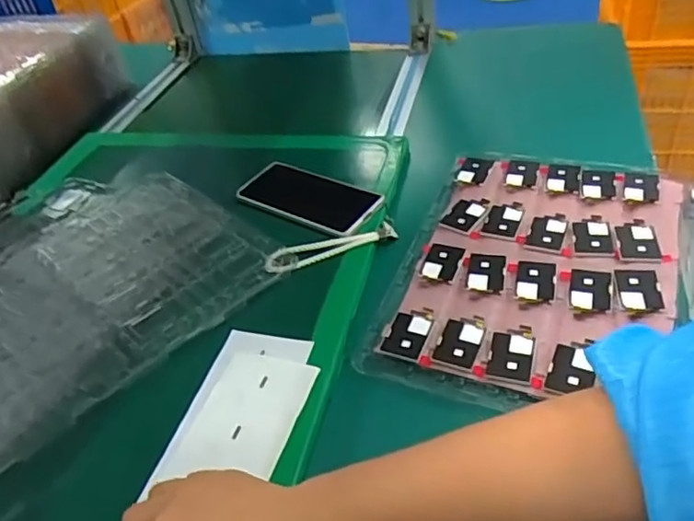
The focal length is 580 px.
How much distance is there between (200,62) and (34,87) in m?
0.29

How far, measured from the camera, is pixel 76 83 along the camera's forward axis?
84.4 centimetres

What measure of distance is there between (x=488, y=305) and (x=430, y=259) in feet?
0.25

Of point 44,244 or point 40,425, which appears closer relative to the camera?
point 40,425

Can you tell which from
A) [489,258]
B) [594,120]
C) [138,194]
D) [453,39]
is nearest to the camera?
[489,258]

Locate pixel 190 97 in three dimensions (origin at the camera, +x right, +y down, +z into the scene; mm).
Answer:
(-281, -293, 1043)

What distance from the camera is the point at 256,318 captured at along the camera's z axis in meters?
0.52

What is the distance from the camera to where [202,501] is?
32.6cm

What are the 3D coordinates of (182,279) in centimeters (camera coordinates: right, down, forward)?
(-15.4, 1.8, 54.8)

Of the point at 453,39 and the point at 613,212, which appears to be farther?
the point at 453,39

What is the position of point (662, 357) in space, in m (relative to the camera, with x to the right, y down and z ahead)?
(0.153, 0.047, 0.283)

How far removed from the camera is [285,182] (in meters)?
0.66

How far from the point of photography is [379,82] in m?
1.03

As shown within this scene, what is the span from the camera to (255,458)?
0.43m

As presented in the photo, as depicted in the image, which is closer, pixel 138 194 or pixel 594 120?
pixel 138 194

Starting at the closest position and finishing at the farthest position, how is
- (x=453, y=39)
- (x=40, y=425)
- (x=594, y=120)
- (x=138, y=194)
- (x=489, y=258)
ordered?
(x=40, y=425), (x=489, y=258), (x=138, y=194), (x=453, y=39), (x=594, y=120)

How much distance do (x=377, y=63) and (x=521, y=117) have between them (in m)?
0.29

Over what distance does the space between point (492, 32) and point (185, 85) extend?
52.9cm

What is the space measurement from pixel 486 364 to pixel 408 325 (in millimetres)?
74

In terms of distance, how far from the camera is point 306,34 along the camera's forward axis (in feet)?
3.37

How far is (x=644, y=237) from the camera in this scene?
1.804ft

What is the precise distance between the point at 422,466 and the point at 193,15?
2.995ft

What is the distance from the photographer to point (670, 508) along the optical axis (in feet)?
0.88
